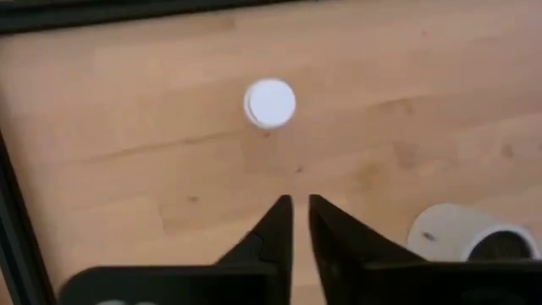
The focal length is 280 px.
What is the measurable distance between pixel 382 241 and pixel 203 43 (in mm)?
241

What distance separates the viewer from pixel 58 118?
0.24 m

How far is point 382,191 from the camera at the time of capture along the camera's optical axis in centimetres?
30.9

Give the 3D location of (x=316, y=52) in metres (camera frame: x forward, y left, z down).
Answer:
(0.272, -0.043, -0.102)

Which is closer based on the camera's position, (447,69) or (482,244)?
(482,244)

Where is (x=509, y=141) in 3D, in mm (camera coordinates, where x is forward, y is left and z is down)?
(332, -289, -17)

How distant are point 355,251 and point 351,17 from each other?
0.892ft

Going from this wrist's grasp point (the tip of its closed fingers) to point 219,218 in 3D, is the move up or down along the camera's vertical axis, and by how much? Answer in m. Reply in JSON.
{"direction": "down", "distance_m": 0.044}

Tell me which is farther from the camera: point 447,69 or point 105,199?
point 447,69

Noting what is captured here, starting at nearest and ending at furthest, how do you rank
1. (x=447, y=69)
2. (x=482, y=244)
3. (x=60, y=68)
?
1. (x=60, y=68)
2. (x=482, y=244)
3. (x=447, y=69)

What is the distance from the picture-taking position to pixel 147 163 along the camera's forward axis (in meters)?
0.26

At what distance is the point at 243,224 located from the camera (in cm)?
28.2

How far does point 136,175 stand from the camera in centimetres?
25.6

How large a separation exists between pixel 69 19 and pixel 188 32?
9.4 cm

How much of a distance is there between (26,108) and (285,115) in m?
0.22

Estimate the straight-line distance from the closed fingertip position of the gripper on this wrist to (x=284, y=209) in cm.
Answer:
2.1

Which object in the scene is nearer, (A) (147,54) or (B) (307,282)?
(A) (147,54)

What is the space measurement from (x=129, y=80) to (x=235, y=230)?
173 millimetres

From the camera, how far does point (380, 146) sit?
301mm

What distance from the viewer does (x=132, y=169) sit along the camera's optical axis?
0.835 feet

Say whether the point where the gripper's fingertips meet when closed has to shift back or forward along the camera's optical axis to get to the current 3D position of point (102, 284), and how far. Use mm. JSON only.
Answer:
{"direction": "back", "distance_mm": 74}

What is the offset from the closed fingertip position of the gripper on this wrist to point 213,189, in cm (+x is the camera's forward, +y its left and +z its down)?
(16.2, 6.9, 1.4)

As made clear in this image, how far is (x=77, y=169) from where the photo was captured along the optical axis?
246 millimetres

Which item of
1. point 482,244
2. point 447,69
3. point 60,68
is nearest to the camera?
point 60,68

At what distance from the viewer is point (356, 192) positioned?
0.30m

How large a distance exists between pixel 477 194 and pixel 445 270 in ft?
1.23

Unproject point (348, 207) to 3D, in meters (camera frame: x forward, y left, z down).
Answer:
(0.303, -0.083, 0.057)
